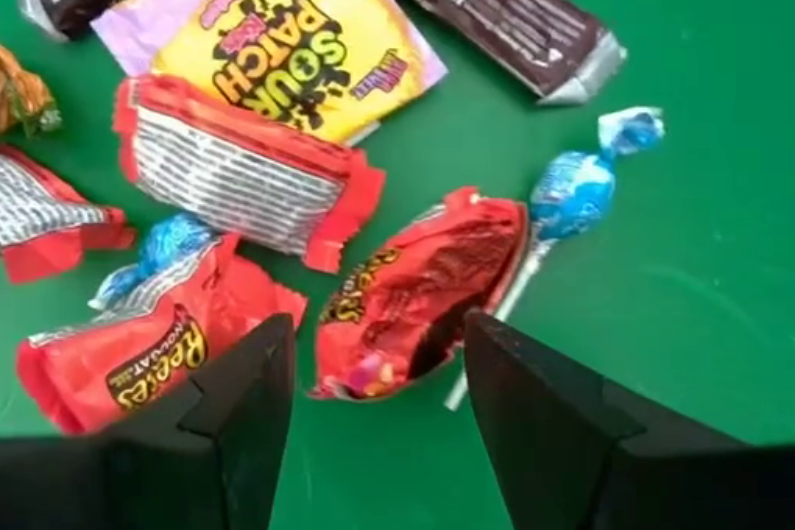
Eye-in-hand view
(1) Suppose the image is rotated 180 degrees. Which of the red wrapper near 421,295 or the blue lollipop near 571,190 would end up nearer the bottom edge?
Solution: The blue lollipop
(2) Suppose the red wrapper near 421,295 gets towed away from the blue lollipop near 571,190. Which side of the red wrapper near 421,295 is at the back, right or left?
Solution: Right
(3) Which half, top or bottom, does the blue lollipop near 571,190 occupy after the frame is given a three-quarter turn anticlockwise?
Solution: Bottom
